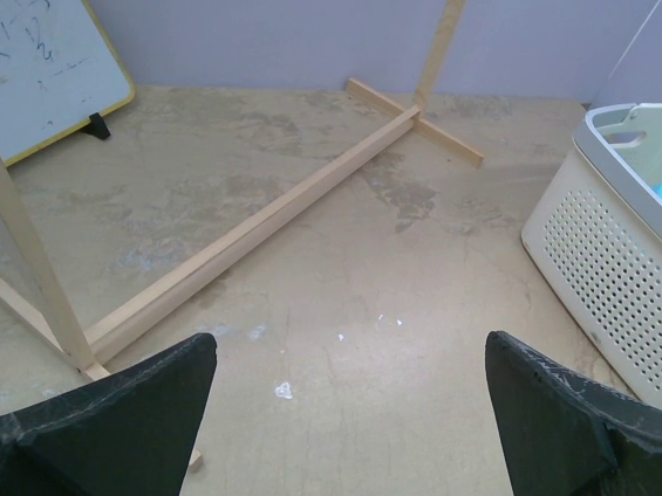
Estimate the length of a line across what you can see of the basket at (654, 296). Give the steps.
Actual span ≈ 35.2 cm
Edges: (633, 104), (633, 390)
Apparent span = 390 - 104 = 286 px
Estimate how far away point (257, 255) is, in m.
0.53
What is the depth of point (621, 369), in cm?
52.7
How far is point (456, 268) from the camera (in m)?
0.59
